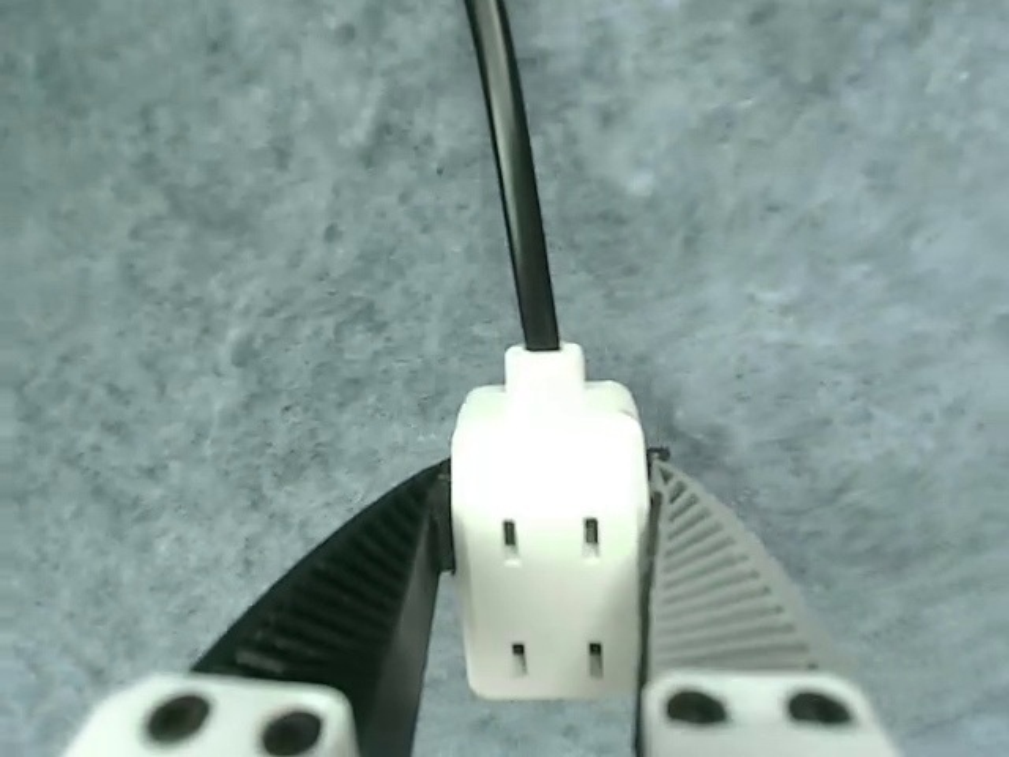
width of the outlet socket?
About 3.0 centimetres, judging by the image.

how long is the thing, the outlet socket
I'd say 5.6 centimetres.

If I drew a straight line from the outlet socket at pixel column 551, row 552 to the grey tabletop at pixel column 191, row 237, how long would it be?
Straight line: 8.0 centimetres.

